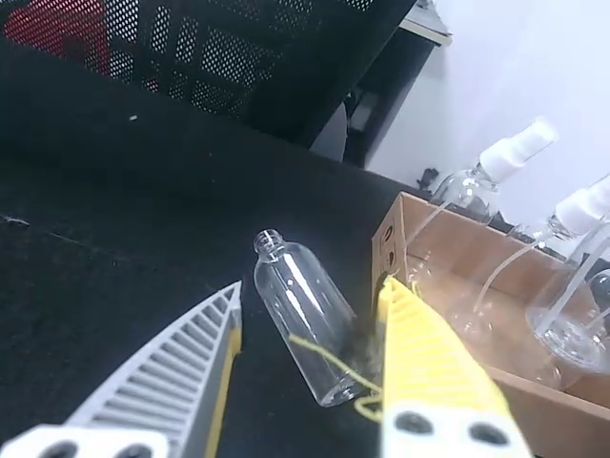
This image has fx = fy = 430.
What depth does the camera see the cardboard box located at 391,254 at?
(A) 0.21 m
(B) 0.30 m
(B) 0.30 m
which one is more distant the surface at 460,132 or the uncapped bottle located at 306,324
(A) the surface at 460,132
(B) the uncapped bottle located at 306,324
(A) the surface at 460,132
For this photo, is the surface at 119,142 or the surface at 447,46 closer to the camera?
(A) the surface at 447,46
(B) the surface at 119,142
(B) the surface at 119,142
Can you measure the uncapped bottle located at 306,324 to the cardboard box located at 391,254?
(A) 0.17 m
(B) 0.10 m
(B) 0.10 m
What distance is the surface at 426,77 from the camera at?
(A) 3.17 m
(B) 1.68 m
(B) 1.68 m
Compute the depth of the surface at 545,50 in camera coordinates.
(A) 1.35 m
(B) 2.21 m
(C) 3.63 m
(A) 1.35 m
Find the distance between the surface at 575,204 and the camera.
(A) 0.35 m
(B) 0.50 m
(C) 0.25 m
(D) 0.72 m
(C) 0.25 m
Distance of the surface at 296,39 from the lens?
(A) 0.26 m
(B) 0.41 m
(C) 0.16 m
(D) 0.66 m
(B) 0.41 m
